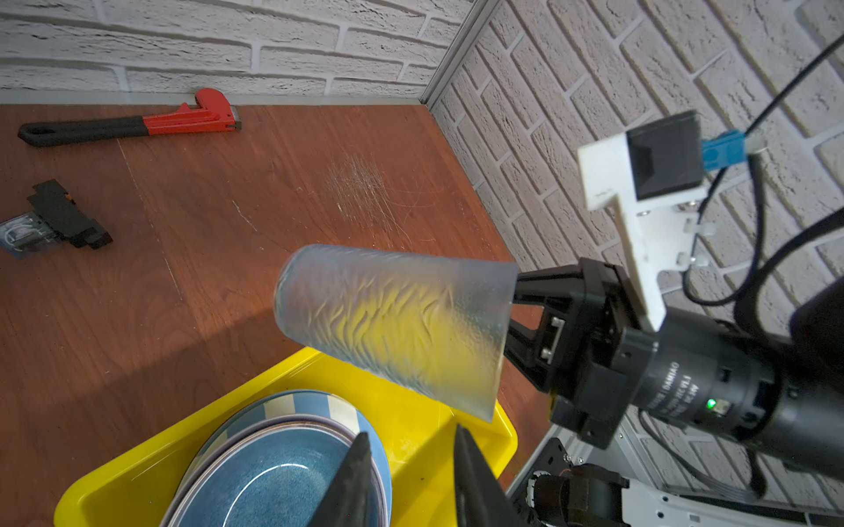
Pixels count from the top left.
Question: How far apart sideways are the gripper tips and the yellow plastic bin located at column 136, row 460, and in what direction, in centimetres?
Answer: Left by 20.4 cm.

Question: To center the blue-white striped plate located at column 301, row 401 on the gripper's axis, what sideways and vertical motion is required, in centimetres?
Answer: Left by 12.3 cm, then down by 17.8 cm.

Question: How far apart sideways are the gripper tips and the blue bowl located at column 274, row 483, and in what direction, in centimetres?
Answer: Left by 11.9 cm.

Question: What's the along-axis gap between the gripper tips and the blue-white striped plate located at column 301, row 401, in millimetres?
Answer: 177 mm.

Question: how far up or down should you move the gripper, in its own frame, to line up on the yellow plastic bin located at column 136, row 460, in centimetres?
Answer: Down by 12.5 cm.

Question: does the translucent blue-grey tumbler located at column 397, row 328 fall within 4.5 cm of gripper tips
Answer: No.

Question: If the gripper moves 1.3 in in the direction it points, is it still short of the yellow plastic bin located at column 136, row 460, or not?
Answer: Yes.

